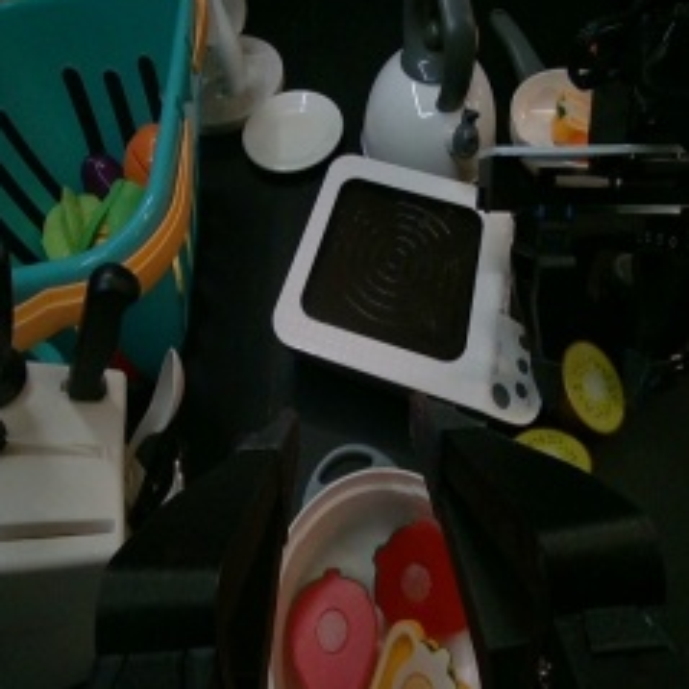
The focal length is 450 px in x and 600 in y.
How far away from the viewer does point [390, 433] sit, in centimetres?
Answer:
Approximately 28cm
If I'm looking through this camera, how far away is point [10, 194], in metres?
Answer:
Approximately 0.31m
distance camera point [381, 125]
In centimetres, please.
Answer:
Approximately 35cm
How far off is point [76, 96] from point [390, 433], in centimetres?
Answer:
Approximately 30cm
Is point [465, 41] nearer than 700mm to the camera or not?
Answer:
Yes
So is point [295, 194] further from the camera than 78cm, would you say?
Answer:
No
